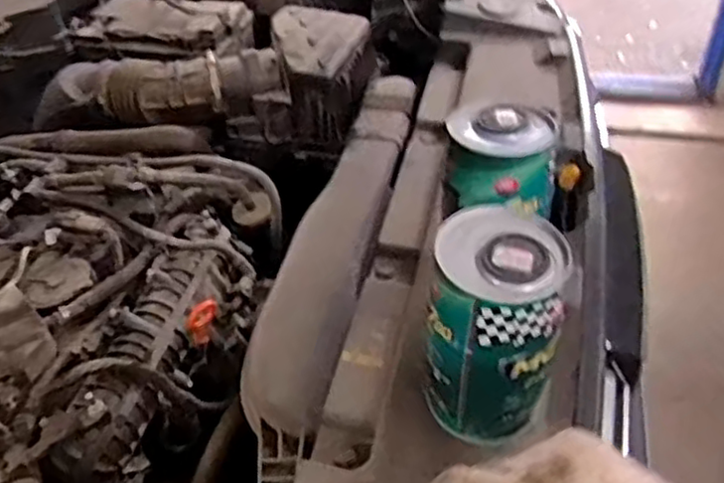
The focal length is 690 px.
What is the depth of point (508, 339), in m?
0.474
